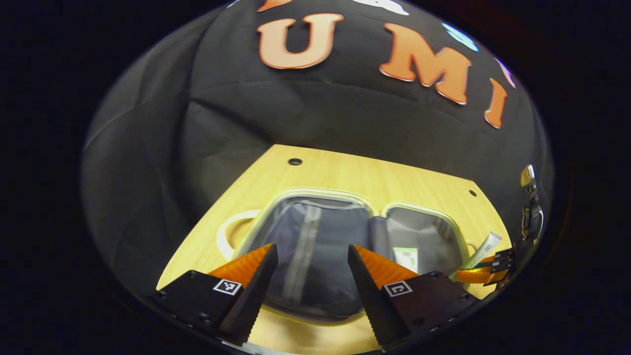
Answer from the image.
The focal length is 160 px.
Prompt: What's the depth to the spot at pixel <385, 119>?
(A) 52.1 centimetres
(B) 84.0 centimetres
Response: (A)

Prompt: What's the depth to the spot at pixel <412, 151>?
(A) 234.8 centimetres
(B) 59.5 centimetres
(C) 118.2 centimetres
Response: (B)

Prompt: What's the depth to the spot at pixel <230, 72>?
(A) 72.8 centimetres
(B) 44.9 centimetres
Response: (B)

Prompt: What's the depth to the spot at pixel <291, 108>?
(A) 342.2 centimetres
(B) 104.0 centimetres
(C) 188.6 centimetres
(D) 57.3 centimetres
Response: (D)

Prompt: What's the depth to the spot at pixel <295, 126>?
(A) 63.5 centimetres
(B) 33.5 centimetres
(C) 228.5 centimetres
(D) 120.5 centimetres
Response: (A)

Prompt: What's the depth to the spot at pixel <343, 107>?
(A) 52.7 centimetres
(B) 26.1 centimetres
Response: (A)

